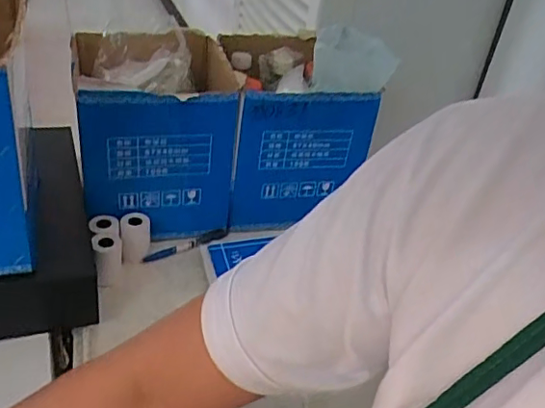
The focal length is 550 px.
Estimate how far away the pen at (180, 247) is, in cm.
74.1
